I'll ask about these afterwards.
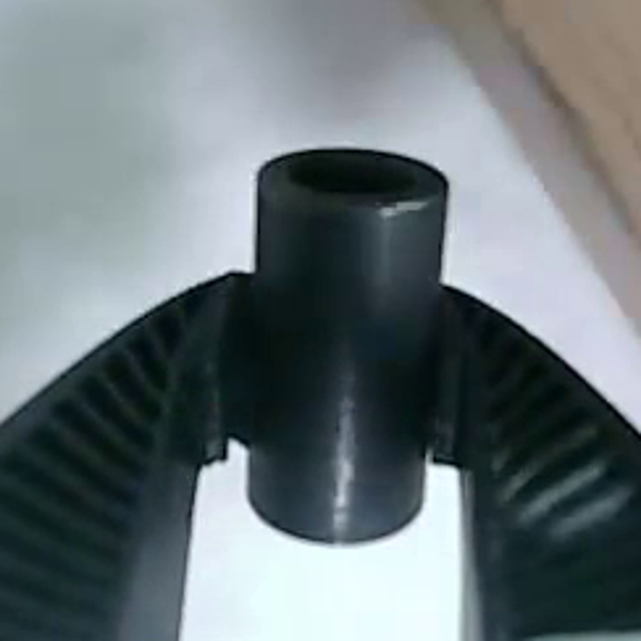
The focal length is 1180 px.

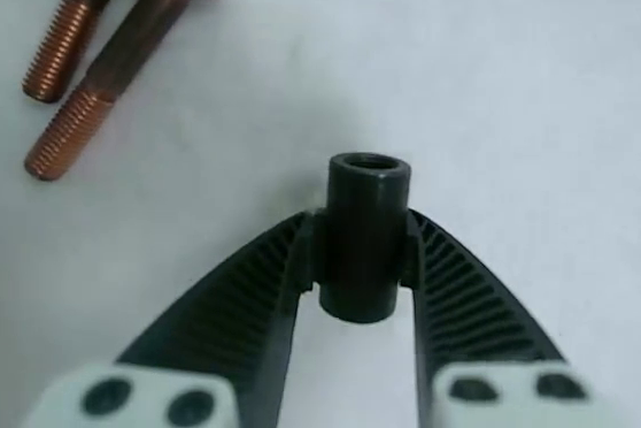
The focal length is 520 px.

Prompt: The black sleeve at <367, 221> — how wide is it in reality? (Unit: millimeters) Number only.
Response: 19

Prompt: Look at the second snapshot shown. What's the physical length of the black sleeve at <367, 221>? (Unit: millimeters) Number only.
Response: 41

